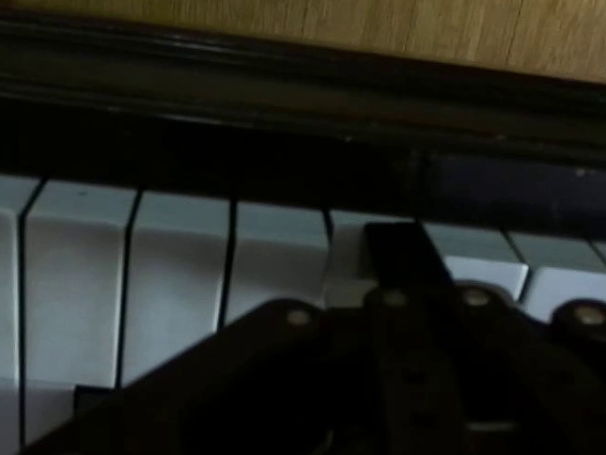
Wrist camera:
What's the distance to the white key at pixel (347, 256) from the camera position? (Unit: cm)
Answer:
It's 16.5 centimeters away.
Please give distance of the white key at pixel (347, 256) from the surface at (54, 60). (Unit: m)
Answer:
That's roughly 0.090 meters.
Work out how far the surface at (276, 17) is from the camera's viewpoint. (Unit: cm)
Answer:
85.8 centimeters, roughly.
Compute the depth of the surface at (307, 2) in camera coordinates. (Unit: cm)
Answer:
The depth is 85.2 centimeters.
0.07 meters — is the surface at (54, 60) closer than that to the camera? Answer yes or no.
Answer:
no
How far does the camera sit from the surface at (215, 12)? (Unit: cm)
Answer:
84.8 centimeters from the camera.
